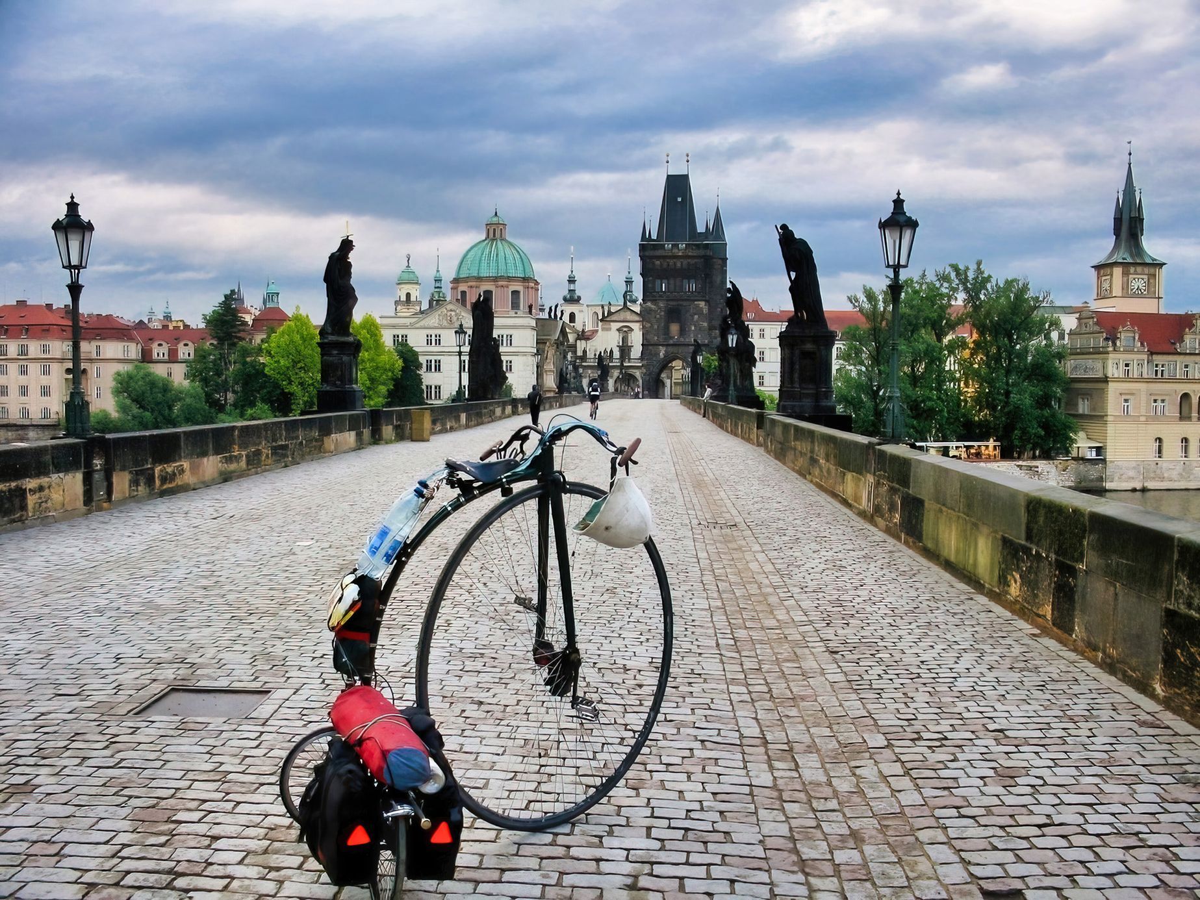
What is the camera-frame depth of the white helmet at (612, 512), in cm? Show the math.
Edge pixels: (631, 477), (581, 533)
True size parallel to the image plane ≈ 23.1 cm
Apparent size = √((631 - 581)² + (533 - 477)²) = 75 px
Focal length ≈ 1140 px
Distance from the camera = focal length · true size / apparent size = 1140 · 23.1 / 75 = 351.1 cm
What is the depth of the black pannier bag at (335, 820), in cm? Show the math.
Edge pixels: (340, 738), (339, 886)
True size parallel to the image plane ≈ 36.3 cm
Apparent size = √((340 - 339)² + (886 - 738)²) = 148 px
Distance from the camera = focal length · true size / apparent size = 1140 · 36.3 / 148 = 279.6 cm
